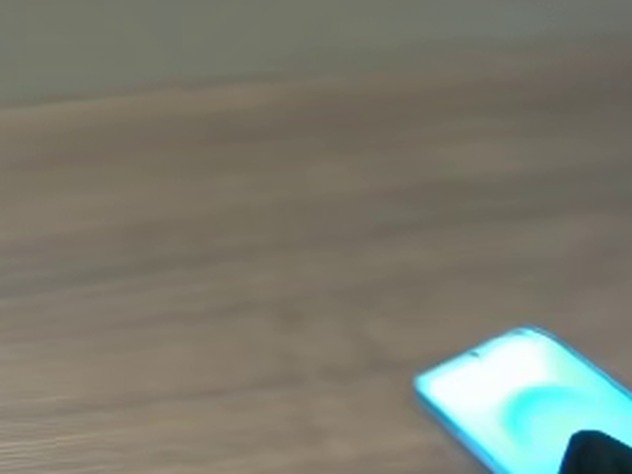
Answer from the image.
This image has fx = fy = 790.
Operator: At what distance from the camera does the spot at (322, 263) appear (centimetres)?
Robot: 42.0 centimetres
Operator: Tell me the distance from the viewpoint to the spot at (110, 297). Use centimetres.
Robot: 39.1 centimetres
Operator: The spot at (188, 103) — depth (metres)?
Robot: 0.588 metres
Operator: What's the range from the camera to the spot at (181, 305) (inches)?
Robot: 15.2 inches
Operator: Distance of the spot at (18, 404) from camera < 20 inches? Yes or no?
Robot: yes
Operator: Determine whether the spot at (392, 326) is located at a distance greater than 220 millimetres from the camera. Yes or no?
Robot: yes
